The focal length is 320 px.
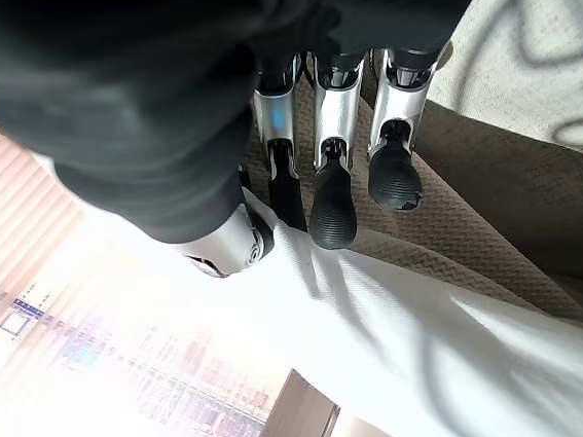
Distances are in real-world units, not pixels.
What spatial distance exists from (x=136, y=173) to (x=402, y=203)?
0.09 m

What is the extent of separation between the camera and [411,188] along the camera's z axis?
0.12 meters

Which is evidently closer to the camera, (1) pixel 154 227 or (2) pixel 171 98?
(2) pixel 171 98

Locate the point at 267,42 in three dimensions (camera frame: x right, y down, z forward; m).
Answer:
(-0.005, -0.037, 0.071)

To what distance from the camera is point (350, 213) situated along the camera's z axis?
0.12 meters

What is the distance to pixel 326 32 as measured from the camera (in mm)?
70

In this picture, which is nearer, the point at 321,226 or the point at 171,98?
the point at 171,98

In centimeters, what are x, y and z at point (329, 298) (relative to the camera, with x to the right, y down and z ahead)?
(1.5, 3.1, 12.4)

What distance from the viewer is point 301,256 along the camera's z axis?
0.412 ft

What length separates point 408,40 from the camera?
0.08 m

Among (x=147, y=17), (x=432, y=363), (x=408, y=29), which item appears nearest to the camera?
(x=147, y=17)

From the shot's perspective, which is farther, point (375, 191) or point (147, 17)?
point (375, 191)

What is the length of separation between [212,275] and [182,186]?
0.164 feet

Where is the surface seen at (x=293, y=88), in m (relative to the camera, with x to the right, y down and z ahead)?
(0.001, -0.049, 0.126)

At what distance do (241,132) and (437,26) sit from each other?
4.8cm

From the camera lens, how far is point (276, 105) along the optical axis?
0.12m

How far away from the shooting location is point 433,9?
0.07 meters

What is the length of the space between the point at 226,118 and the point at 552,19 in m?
0.21

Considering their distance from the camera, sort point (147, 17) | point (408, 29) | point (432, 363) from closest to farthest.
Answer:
1. point (147, 17)
2. point (408, 29)
3. point (432, 363)

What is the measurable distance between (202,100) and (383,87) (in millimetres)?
88

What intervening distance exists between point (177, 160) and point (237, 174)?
0.77 inches

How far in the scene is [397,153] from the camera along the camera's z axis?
0.13 meters

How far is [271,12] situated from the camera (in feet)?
0.20
